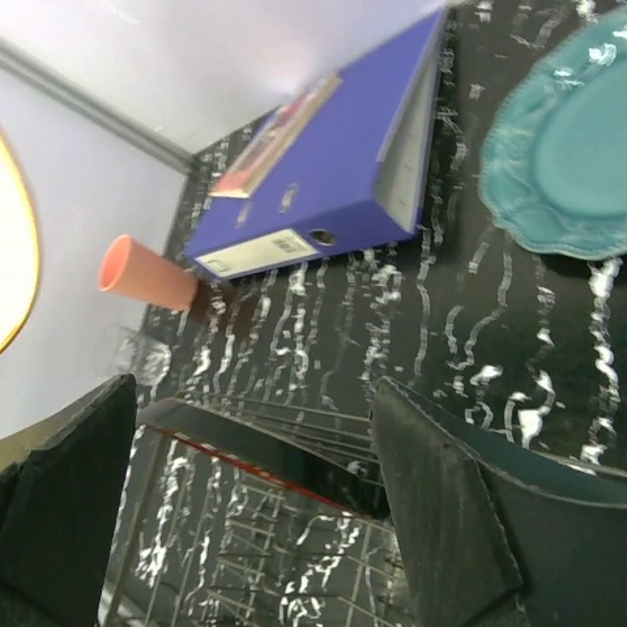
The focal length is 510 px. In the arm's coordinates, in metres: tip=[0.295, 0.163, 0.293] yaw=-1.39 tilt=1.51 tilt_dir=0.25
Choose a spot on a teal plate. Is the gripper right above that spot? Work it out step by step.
Teal plate: pixel (572, 183)
Where the gripper would land: (609, 526)
Error right in the image ~ 0.066 m (measured in the arm's xy plane; from this camera angle, the point appears left of the landing spot)
Error up in the image ~ 0.227 m
Image right, in the arm's axes = (cos(yaw), sin(yaw)) = (cos(-1.39), sin(-1.39)) = (0.180, -0.984)
Image up, in the arm's axes = (-sin(yaw), cos(yaw)) = (0.984, 0.180)
Move = error right * image right + error up * image up = 0.066 * (0.180, -0.984) + 0.227 * (0.984, 0.180) = (0.235, -0.024) m
New position = tip + move = (0.295, 0.163) + (0.235, -0.024) = (0.530, 0.139) m
Distance to move = sqrt(0.235**2 + (-0.024)**2) = 0.236 m
Lined up (within 0.02 m)? 0.236 >= 0.02, so no
